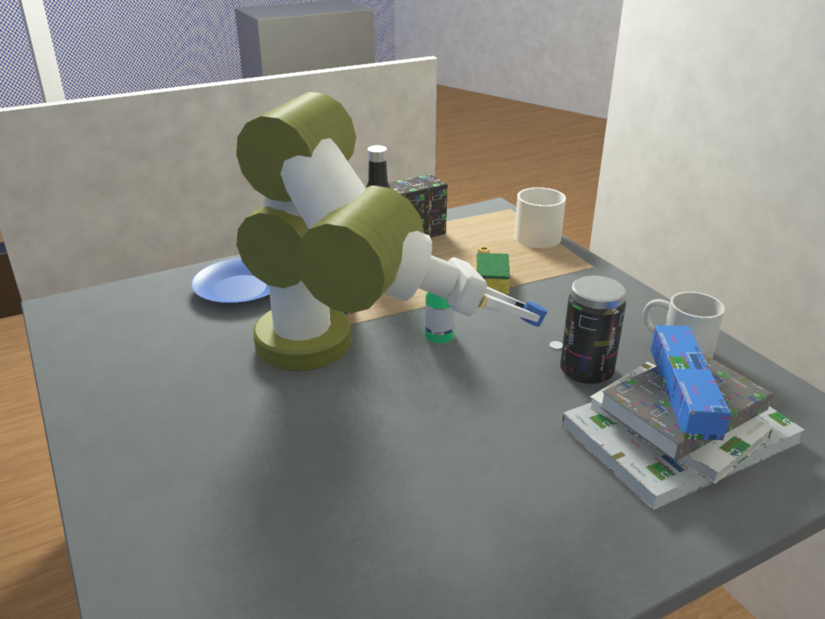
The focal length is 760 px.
Prompt: How long is the jar @ (x=593, y=329) in actual size in meters?
Response: 0.149

Prompt: Check whether the width of the jar @ (x=593, y=329) is under 0.05 m. (yes/no)
Response: no

Prompt: How far does the box @ (x=689, y=383) lie from the point of view of this shot in meters?
Response: 0.885

Prompt: Teleop here, how wide is the box @ (x=689, y=383) so I can set the jaws in meters?
Response: 0.055

